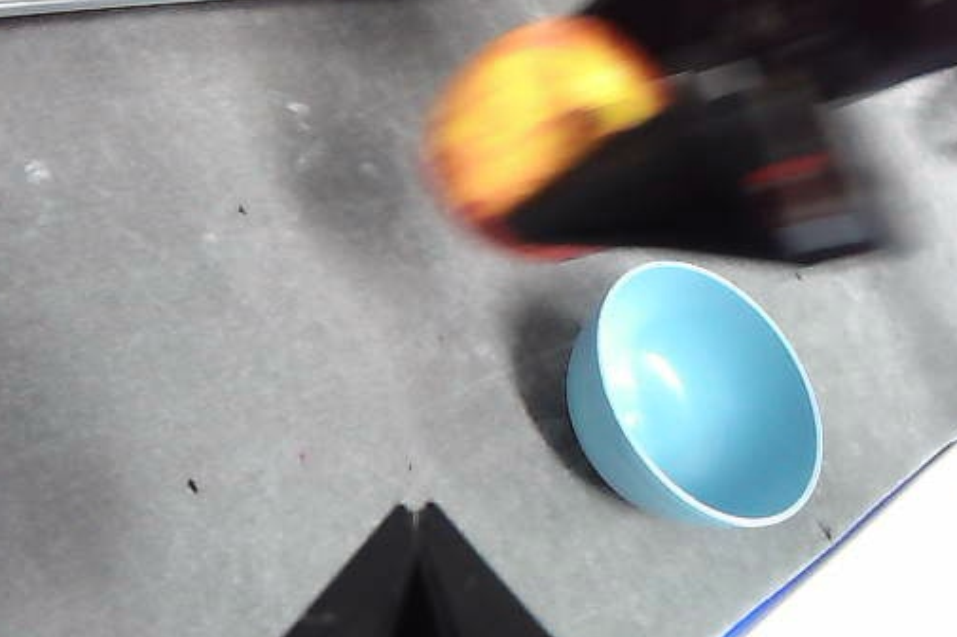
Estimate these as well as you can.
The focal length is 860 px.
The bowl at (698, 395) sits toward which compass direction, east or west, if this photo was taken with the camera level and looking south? West.
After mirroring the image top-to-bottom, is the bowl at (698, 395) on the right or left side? Right.
